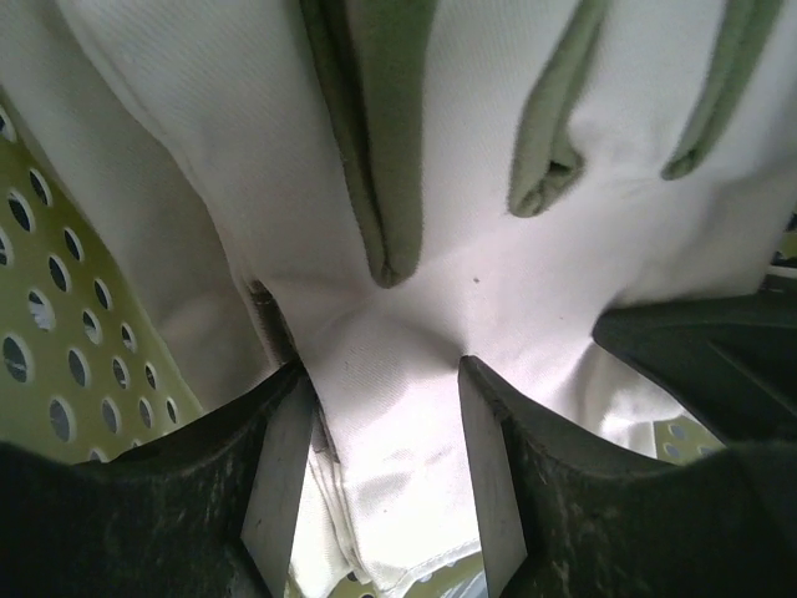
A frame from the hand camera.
Input: Say whether the fabric at (217, 75) is less than 40 millimeters from the pincer tips.
Output: No.
